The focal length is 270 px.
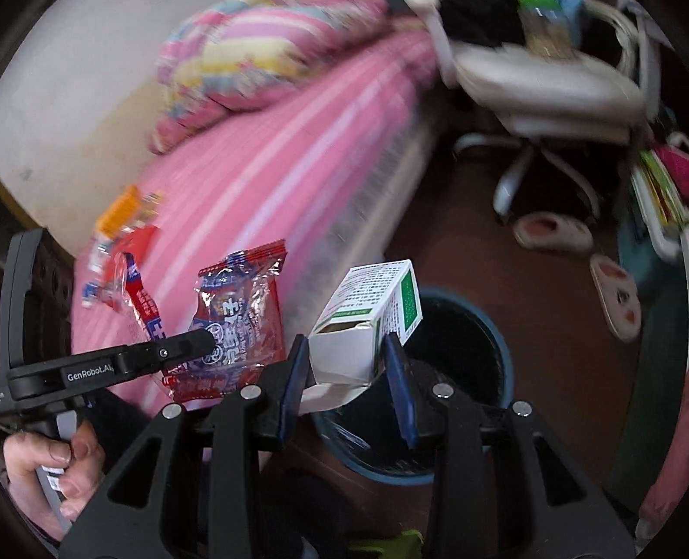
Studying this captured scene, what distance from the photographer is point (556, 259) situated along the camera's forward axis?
588mm

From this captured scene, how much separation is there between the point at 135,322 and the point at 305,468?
2.029ft

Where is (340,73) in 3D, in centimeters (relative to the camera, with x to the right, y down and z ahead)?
(-1.2, -51.6, 52.7)

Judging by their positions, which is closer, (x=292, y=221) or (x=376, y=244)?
(x=292, y=221)

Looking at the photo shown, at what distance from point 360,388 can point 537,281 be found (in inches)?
27.41

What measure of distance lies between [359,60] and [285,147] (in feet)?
1.432

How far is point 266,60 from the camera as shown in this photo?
1.499 ft

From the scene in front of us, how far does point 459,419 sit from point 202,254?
0.377 m

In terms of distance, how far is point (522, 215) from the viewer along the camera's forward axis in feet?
2.276

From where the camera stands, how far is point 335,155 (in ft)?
1.453

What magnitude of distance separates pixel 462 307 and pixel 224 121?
903 mm

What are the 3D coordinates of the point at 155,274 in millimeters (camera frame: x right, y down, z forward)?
(-288, -7, 335)

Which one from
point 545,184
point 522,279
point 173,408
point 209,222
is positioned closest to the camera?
point 173,408

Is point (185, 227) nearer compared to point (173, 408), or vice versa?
point (173, 408)

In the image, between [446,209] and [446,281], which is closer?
[446,281]

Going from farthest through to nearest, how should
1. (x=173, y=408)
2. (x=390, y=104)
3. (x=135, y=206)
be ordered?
(x=390, y=104), (x=135, y=206), (x=173, y=408)

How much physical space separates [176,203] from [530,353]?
842 mm

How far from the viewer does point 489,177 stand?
83.2 cm

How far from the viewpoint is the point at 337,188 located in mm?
454

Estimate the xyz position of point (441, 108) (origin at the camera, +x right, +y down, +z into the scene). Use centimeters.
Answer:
(35.0, -62.0, 77.9)

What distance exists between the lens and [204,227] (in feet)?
1.180

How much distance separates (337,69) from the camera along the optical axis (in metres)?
0.578

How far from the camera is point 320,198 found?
0.426 metres
